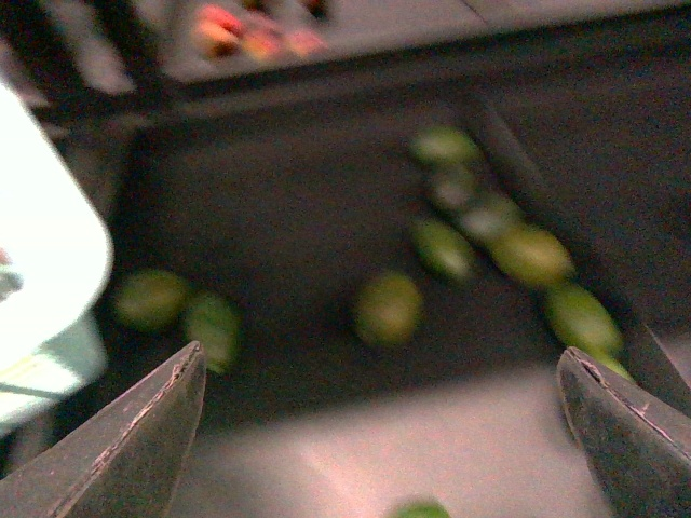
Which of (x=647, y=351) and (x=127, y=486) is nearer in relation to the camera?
(x=127, y=486)

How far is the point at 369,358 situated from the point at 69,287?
362 mm

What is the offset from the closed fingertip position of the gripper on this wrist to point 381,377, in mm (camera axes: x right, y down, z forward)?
(30, 98, 357)

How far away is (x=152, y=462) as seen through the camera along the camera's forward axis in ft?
0.254

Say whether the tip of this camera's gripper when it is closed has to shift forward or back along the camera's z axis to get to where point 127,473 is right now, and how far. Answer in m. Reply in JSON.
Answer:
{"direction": "back", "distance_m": 0.030}

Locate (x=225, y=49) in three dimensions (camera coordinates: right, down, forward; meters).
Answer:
(-0.251, -0.445, 0.884)

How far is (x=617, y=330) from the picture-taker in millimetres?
447

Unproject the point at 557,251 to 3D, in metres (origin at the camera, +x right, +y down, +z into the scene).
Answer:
(0.243, -0.014, 0.491)

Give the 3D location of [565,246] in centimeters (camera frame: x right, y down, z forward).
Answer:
(26.8, -2.1, 52.5)

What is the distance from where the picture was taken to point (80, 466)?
63 mm

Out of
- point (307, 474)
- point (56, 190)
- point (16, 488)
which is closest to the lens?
point (16, 488)

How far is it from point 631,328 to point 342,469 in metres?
0.327

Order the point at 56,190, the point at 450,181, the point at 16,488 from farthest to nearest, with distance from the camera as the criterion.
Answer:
the point at 450,181 > the point at 56,190 > the point at 16,488

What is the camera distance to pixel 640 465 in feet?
0.249

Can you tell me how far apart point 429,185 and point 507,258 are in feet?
0.513

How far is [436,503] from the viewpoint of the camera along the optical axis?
0.382m

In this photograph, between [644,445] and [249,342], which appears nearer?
[644,445]

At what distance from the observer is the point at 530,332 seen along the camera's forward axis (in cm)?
48.5

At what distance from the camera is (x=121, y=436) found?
0.069 m

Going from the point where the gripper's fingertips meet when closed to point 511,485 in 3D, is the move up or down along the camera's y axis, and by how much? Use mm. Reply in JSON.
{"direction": "down", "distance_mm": 180}

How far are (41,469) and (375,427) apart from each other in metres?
0.395

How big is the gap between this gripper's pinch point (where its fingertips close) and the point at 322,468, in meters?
0.353

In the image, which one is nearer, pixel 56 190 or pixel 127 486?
pixel 127 486

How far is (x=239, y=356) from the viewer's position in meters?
0.477

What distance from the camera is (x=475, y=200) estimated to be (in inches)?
21.75

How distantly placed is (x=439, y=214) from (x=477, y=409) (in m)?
0.264
